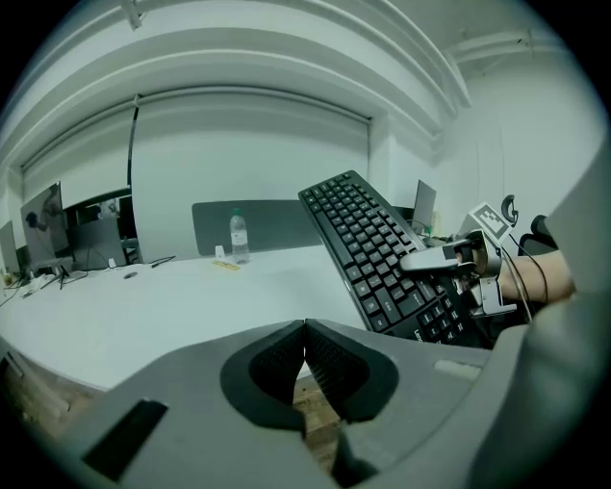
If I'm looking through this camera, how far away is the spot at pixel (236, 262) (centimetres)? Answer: Estimated at 56 cm.
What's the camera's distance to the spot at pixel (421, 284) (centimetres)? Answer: 15 cm from the camera.
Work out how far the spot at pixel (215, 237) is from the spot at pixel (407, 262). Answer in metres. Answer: roughly 0.69 m
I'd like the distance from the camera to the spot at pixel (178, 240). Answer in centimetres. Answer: Depth: 75 cm.
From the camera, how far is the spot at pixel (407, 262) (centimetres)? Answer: Depth: 17 cm.
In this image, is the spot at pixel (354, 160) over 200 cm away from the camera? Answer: nope
